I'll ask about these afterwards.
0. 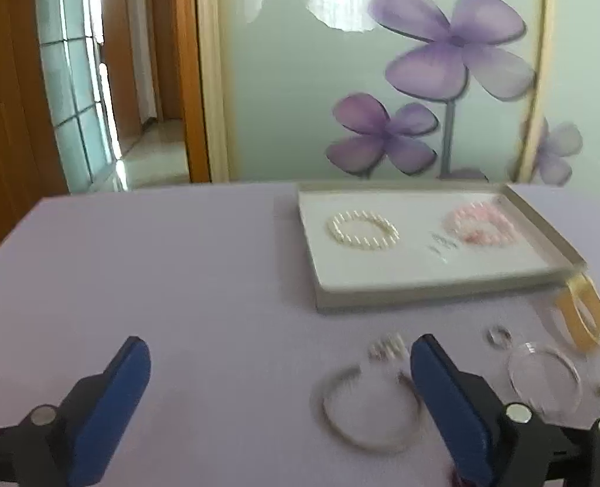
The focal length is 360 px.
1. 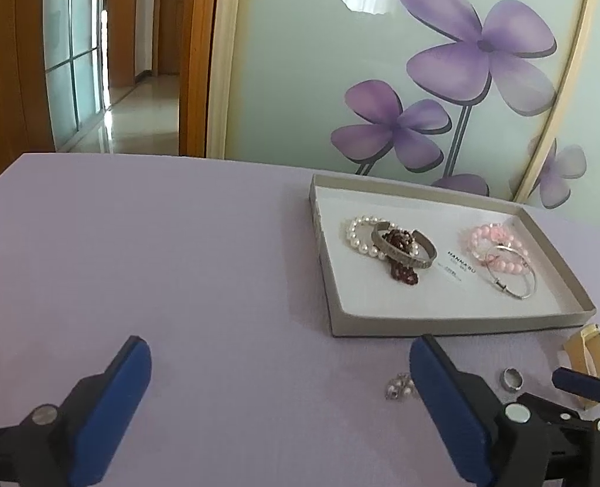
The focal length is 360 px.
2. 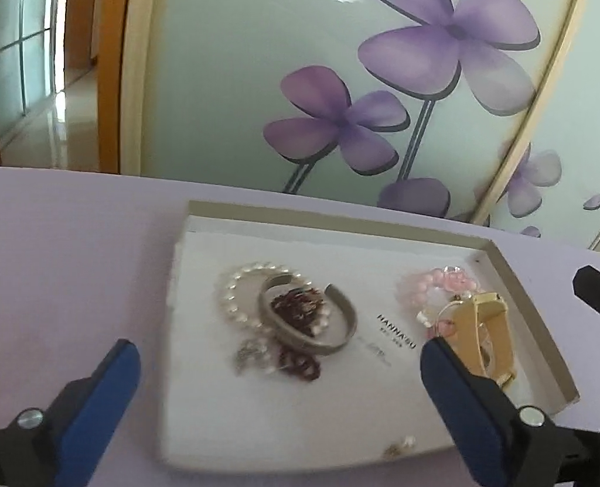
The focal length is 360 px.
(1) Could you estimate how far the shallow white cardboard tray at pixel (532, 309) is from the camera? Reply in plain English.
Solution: It's about 27.4 cm away.
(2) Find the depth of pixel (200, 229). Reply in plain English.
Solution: That's 26.3 cm.
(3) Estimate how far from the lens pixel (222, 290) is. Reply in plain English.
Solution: Looks like 23.4 cm.
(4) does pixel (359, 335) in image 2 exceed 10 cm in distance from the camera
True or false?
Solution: True.
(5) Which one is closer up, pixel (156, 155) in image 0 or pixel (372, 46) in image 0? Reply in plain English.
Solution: That would be pixel (372, 46) in image 0.
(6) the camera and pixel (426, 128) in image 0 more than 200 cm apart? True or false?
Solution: False.
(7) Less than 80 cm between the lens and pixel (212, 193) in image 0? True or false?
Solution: True.
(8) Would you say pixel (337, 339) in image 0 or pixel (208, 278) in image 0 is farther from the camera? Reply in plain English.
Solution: The farther one is pixel (208, 278) in image 0.
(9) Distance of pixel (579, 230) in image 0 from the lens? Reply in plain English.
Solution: I'd estimate 40.5 cm.
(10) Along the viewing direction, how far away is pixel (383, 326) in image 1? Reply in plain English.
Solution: Close to 24.6 cm.
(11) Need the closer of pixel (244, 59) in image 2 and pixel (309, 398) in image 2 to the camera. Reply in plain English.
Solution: Pixel (309, 398) in image 2 is nearer.
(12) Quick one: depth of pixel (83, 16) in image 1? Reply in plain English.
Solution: Roughly 165.4 cm from the viewpoint.
